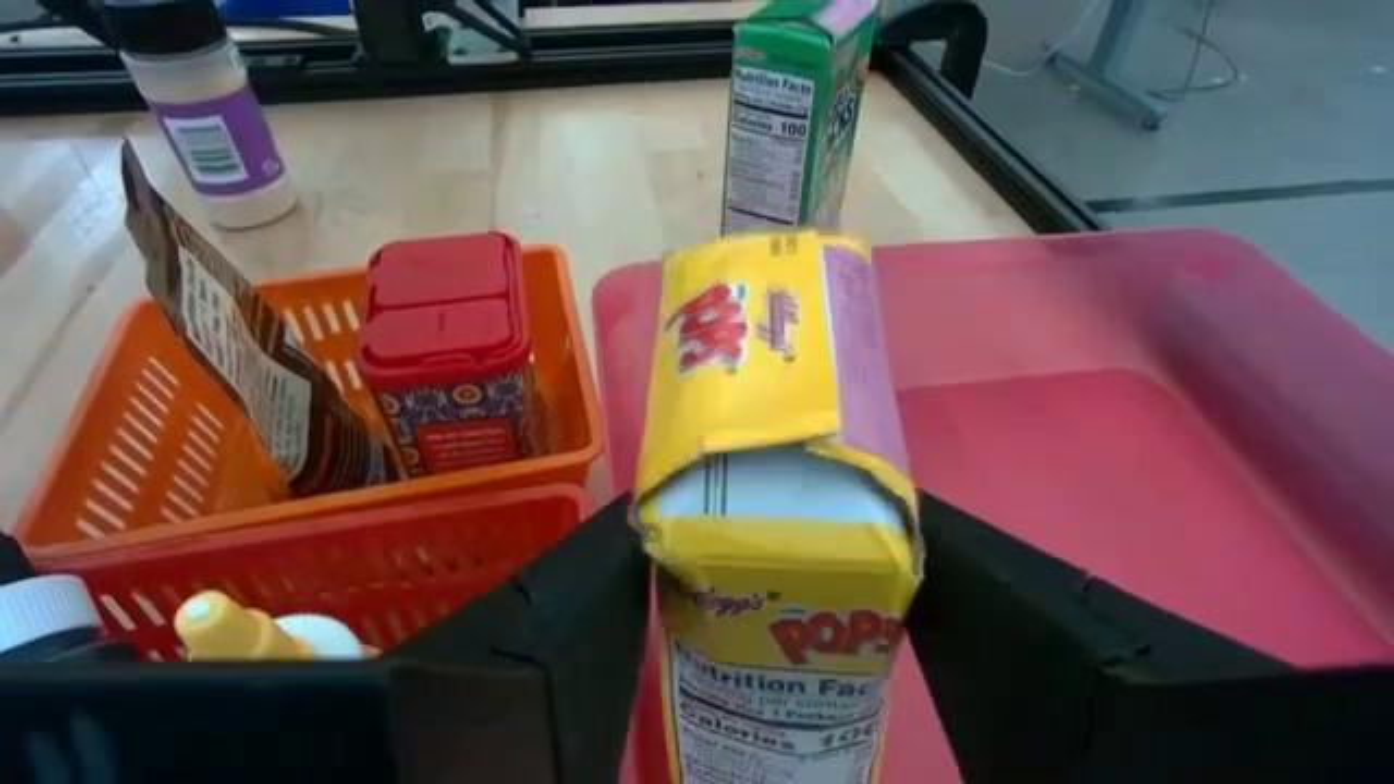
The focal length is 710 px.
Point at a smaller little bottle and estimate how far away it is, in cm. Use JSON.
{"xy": [225, 630], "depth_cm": 9.6}
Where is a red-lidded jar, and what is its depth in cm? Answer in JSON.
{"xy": [443, 336], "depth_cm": 19.4}
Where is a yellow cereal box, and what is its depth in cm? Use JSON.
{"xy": [776, 493], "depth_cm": 8.3}
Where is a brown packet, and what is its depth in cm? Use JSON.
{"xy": [321, 445], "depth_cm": 22.0}
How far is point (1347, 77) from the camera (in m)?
2.734
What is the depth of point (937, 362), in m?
0.293
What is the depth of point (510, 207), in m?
0.401
